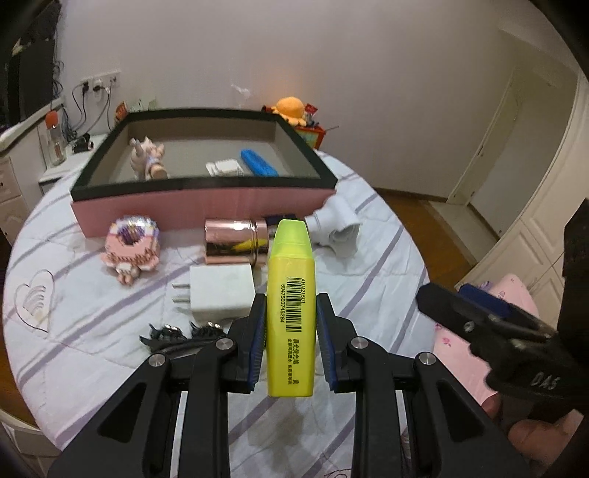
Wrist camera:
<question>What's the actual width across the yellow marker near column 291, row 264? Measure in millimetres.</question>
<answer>24 millimetres</answer>
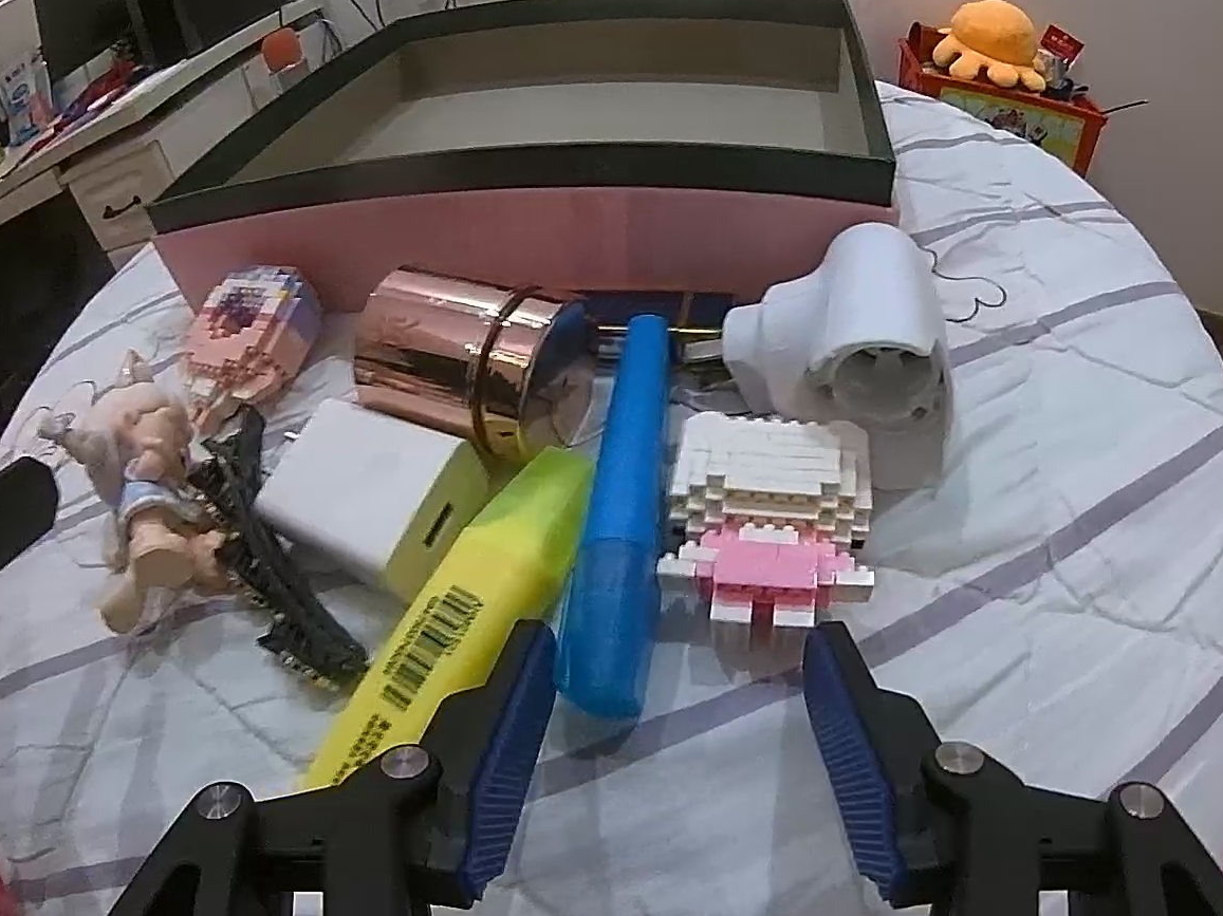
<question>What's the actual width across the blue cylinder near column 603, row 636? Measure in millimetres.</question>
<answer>15 millimetres</answer>
